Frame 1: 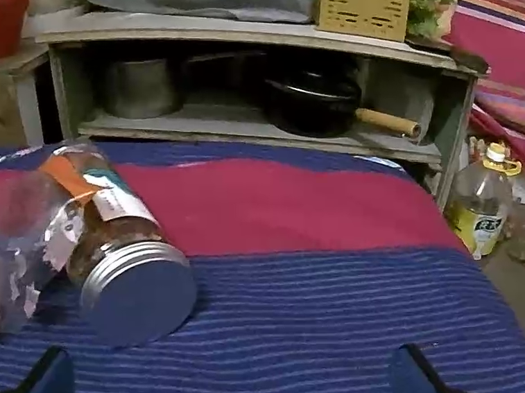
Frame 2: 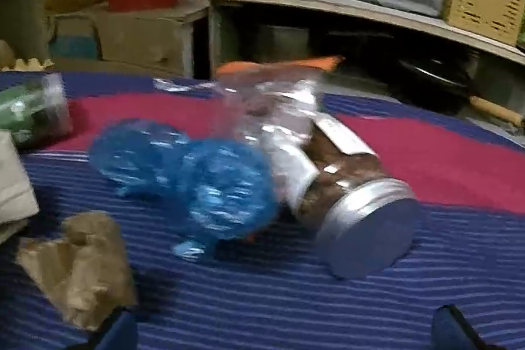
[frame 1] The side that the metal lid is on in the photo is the left.
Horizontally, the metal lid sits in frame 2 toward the right.
